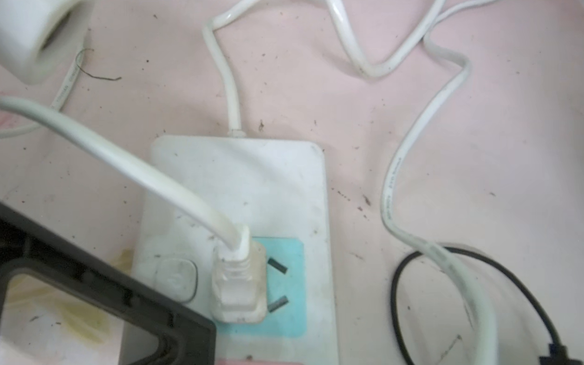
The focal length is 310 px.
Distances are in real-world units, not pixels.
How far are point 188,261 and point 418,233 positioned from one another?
0.112m

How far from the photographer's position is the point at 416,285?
0.513ft

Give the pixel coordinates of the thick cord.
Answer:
(481, 342)

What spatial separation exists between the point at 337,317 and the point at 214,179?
81mm

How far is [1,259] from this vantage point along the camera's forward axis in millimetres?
56

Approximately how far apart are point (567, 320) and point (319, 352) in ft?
0.388

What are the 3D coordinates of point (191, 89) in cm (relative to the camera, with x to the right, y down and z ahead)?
(-5.9, -5.0, 18.0)

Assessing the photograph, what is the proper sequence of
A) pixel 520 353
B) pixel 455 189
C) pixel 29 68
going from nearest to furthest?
pixel 29 68 → pixel 520 353 → pixel 455 189

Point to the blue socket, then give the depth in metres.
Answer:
(288,322), 0.125 metres

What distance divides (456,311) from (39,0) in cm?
18.6

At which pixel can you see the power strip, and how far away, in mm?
(269, 183), 148 mm

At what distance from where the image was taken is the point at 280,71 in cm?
19.5

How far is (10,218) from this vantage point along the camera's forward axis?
2.21 inches

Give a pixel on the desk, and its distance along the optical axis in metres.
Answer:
(535,144), 0.203 metres

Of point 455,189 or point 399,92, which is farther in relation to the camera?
point 399,92

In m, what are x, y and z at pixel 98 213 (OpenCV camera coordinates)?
(-0.097, 0.014, 0.140)

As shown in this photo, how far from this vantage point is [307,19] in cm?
21.5

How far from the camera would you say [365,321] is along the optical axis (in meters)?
0.145

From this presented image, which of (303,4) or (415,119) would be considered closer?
(415,119)

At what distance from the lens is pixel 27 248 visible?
60 millimetres

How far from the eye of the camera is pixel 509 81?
0.219m
